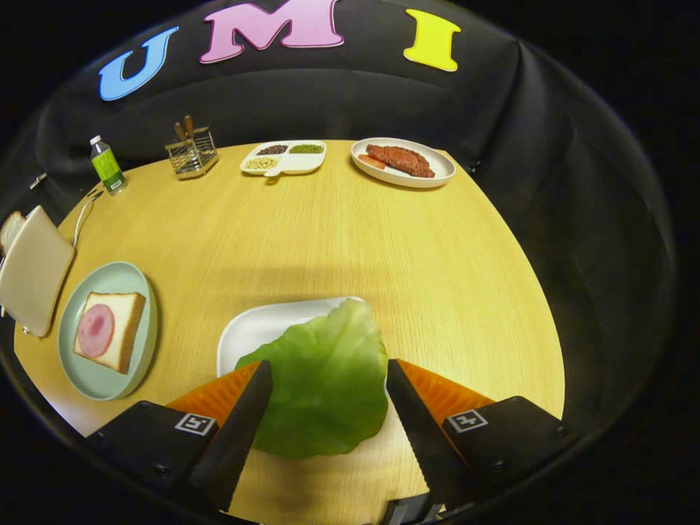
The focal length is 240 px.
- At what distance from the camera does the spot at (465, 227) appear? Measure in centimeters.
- Somewhere near 32.9 centimeters.
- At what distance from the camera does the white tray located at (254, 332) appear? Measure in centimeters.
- About 19.5 centimeters.
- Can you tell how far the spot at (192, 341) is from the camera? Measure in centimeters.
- Close to 18.5 centimeters.
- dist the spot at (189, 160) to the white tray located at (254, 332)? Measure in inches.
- The distance is about 17.4 inches.
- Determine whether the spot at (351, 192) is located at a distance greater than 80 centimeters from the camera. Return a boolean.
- false
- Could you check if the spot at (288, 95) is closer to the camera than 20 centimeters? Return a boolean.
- false
